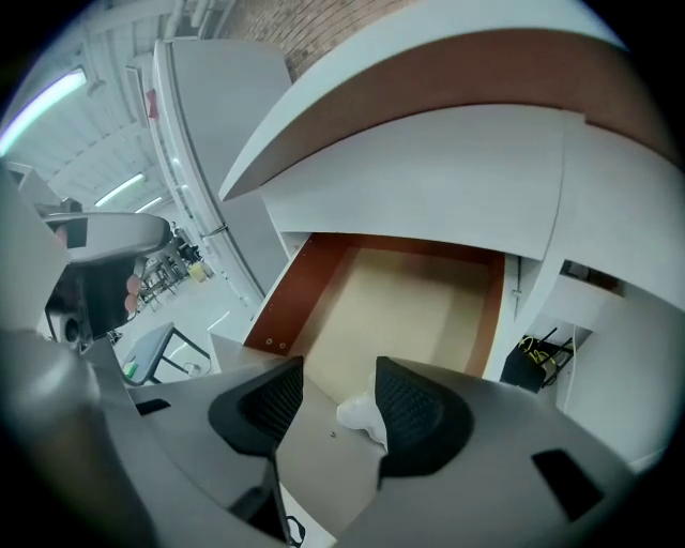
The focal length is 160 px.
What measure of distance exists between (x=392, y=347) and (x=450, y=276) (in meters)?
0.143

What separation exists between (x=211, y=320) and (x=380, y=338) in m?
2.285

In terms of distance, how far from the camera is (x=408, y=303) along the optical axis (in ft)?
0.788

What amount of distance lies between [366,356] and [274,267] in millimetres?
521

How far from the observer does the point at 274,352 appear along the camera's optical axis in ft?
0.857

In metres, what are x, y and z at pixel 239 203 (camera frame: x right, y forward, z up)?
(-0.346, 0.464, 0.249)

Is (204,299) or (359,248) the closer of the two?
(359,248)

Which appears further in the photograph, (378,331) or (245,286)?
(245,286)

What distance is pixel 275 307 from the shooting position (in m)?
0.251

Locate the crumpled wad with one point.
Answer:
(362,414)

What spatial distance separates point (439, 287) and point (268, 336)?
0.289 meters

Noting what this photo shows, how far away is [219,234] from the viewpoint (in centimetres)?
44.1

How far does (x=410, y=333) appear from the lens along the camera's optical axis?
219 mm

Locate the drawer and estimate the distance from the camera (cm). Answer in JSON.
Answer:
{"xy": [419, 300], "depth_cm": 23.5}

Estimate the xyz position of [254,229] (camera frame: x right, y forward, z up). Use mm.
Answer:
(-314, 525, 173)

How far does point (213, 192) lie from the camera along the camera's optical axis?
0.394m

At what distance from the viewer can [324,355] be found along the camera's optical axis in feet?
0.835

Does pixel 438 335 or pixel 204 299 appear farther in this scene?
pixel 204 299

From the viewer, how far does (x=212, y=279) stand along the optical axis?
2.266 m
